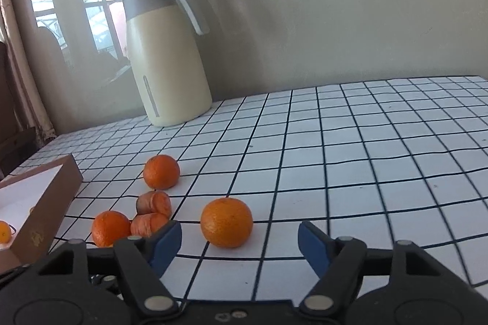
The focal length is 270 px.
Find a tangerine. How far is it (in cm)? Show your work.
Location: (227, 219)
Edges: (200, 222), (253, 222)
Span in the image = 253 - 200 = 53 px
Actual span: about 3.9 cm
Depth = focal length * actual span / span in the image = 270 * 3.9 / 53 = 19.9 cm
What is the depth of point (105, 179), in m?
0.365
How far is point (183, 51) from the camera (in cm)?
44.4
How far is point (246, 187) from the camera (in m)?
0.268
